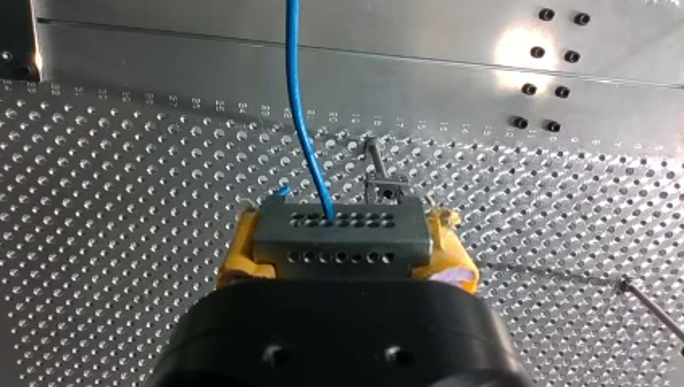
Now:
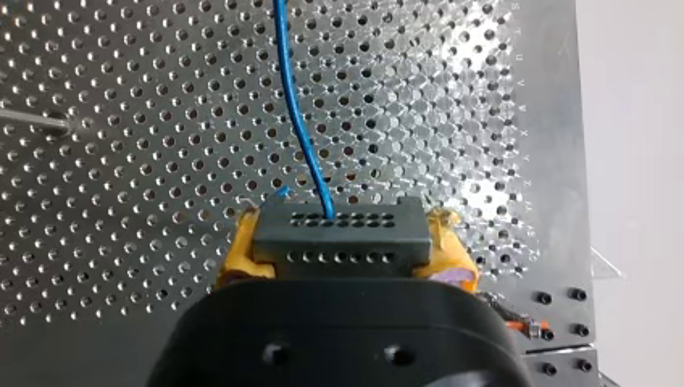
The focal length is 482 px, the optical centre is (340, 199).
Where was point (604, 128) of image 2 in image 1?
out of view
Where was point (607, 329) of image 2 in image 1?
out of view
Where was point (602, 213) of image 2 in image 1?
out of view
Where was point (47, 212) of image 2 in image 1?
out of view
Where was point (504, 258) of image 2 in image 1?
out of view
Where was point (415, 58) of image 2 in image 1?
out of view
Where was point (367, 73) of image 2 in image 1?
out of view
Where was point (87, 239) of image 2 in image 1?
out of view
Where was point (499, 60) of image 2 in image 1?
out of view
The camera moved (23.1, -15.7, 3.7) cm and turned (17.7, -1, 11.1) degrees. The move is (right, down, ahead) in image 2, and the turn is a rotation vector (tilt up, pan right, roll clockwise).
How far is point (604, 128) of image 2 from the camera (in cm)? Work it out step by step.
Match in image 1: out of view, so can't triangulate
Depth by eye ≈ 40.4 cm
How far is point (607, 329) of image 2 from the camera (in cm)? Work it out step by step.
Match in image 1: out of view, so can't triangulate
Depth by eye ≈ 42.9 cm
